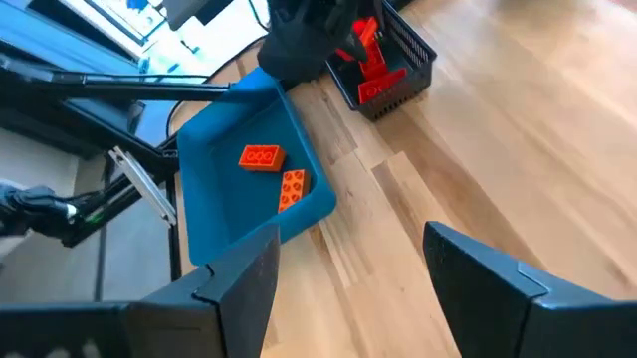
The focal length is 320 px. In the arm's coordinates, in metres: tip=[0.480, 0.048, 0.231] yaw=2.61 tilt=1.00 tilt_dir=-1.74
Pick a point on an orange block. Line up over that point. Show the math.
Orange block: pixel (262, 157)
Where the gripper would land: (465, 319)
Error right in the image: about -0.216 m
Error up in the image: about 0.221 m
Image right, in the arm's axes = (cos(yaw), sin(yaw)) = (cos(2.61), sin(2.61)) = (-0.862, 0.507)
Image up, in the arm's axes = (-sin(yaw), cos(yaw)) = (-0.507, -0.862)
Move = error right * image right + error up * image up = -0.216 * (-0.862, 0.507) + 0.221 * (-0.507, -0.862) = (0.074, -0.300) m
Target = tip + move = (0.480, 0.048) + (0.074, -0.300) = (0.554, -0.252) m
Distance to move = sqrt(0.074^2 + (-0.300)^2) = 0.309 m
Lined up before the move (within 0.02 m)? 0.309 >= 0.02, so no
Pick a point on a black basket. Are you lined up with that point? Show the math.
Black basket: pixel (408, 54)
Where the gripper would land: (465, 319)
Error right in the image: about 0.003 m
Error up in the image: about 0.321 m
Image right, in the arm's axes = (cos(yaw), sin(yaw)) = (cos(2.61), sin(2.61)) = (-0.862, 0.507)
Image up, in the arm's axes = (-sin(yaw), cos(yaw)) = (-0.507, -0.862)
Move = error right * image right + error up * image up = 0.003 * (-0.862, 0.507) + 0.321 * (-0.507, -0.862) = (-0.165, -0.275) m
Target = tip + move = (0.480, 0.048) + (-0.165, -0.275) = (0.315, -0.227) m
Distance to move = sqrt((-0.165)^2 + (-0.275)^2) = 0.321 m
Lined up (within 0.02 m)? 0.321 >= 0.02, so no
